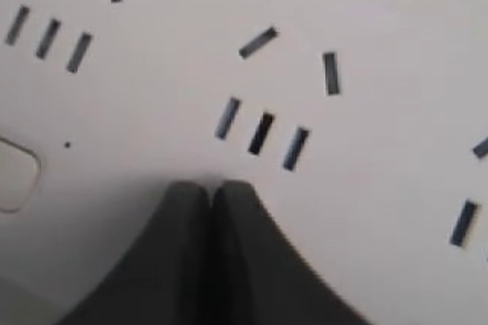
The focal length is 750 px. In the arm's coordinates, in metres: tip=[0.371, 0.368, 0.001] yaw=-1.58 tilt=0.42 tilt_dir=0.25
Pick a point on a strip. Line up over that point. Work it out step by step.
Strip: pixel (228, 119)
Going straight down, the gripper lands at: (212, 273)
Offset right in the picture ≈ 0.002 m
Offset up in the picture ≈ 0.025 m
Picture right, in the arm's axes = (cos(yaw), sin(yaw)) = (cos(-1.58), sin(-1.58)) = (-0.009, -1.000)
Picture up, in the arm's axes = (-sin(yaw), cos(yaw)) = (1.000, -0.009)
Move = offset right × picture right + offset up × picture up = 0.002 × (-0.009, -1.000) + 0.025 × (1.000, -0.009) = (0.025, -0.002) m
New position = tip + move = (0.371, 0.368) + (0.025, -0.002) = (0.396, 0.366) m
Distance to move = √(0.025² + (-0.002)²) = 0.025 m
Already lined up (within 0.02 m)? 0.025 ≥ 0.02, so no
